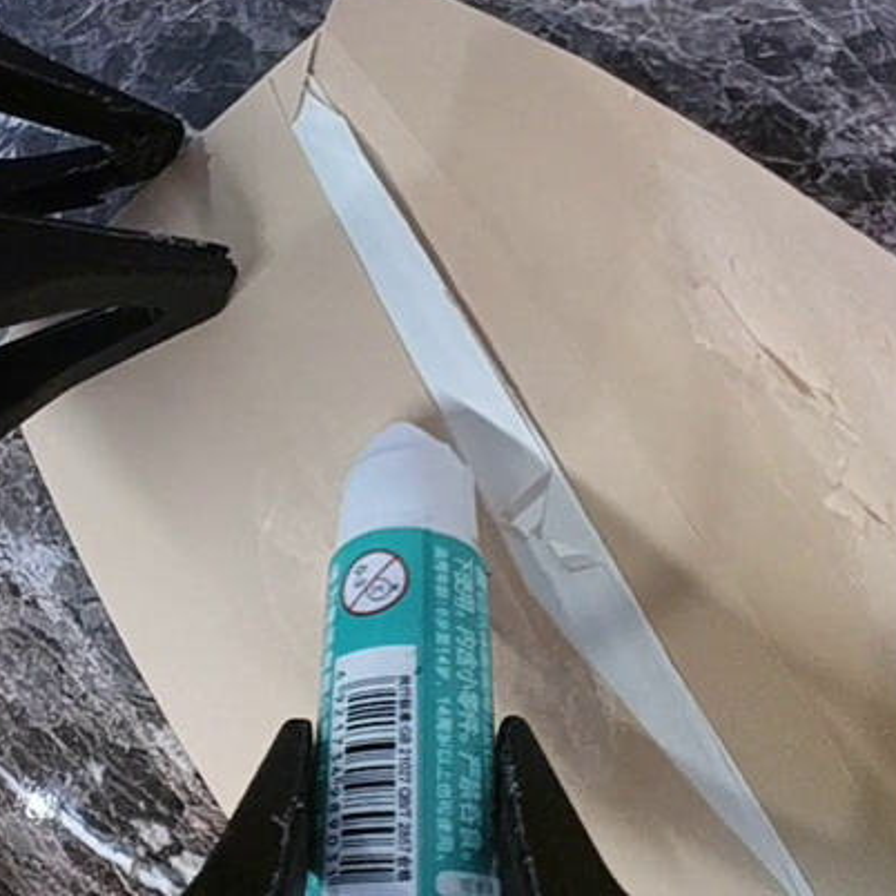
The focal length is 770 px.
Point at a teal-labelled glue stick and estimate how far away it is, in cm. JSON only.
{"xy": [408, 727], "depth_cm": 8.0}
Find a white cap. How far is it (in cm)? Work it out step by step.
Position in the image: (408, 482)
Opposite edges: (348, 484), (473, 484)
Size in the image = 473 − 348 = 125 px
Physical size ≈ 1.9 cm
Distance = focal length × physical size ÷ size in the image = 770 × 1.9 ÷ 125 = 11.7 cm
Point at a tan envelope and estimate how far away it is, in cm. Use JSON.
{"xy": [745, 384], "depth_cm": 11.3}
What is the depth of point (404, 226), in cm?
13.4
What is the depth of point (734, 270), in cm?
11.5
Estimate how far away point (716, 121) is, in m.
0.118
